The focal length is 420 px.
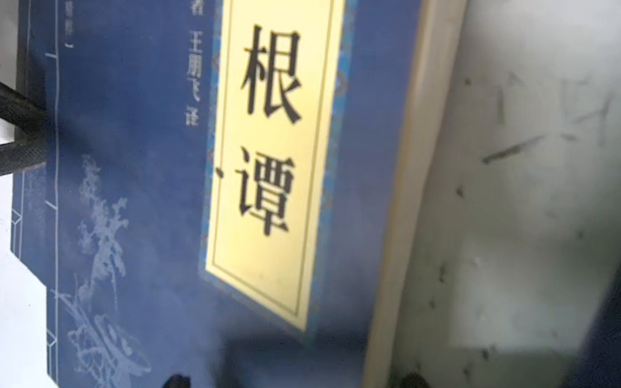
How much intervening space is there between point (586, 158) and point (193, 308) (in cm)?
9.8

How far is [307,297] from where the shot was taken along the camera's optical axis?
9.4 centimetres

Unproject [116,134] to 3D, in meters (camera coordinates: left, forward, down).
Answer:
(0.061, 0.126, -0.018)

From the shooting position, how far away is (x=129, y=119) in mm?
121

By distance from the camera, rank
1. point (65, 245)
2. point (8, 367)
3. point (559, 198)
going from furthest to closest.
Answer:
point (8, 367) > point (65, 245) > point (559, 198)

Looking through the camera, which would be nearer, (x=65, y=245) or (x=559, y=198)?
(x=559, y=198)

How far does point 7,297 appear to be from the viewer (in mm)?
224

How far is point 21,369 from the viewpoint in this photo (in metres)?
0.227

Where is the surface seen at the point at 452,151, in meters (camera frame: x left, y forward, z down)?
(-0.029, 0.087, -0.009)

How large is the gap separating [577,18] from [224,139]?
7.4 cm

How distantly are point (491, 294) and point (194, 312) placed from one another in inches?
2.99

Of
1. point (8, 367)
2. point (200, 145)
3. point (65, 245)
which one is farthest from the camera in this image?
point (8, 367)

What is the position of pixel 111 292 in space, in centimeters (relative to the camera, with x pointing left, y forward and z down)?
(6.8, 14.3, 3.1)

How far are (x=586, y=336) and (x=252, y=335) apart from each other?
0.070 metres

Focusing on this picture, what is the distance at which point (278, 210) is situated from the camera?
94mm

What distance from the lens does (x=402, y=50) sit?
72 mm

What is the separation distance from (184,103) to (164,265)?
46 millimetres

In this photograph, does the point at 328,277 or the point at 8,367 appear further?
the point at 8,367

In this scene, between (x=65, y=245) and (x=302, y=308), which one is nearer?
(x=302, y=308)

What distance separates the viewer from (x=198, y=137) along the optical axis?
0.343ft

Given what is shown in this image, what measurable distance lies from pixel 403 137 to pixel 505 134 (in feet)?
0.073

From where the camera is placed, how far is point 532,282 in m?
0.085

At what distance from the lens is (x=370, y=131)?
0.257 ft
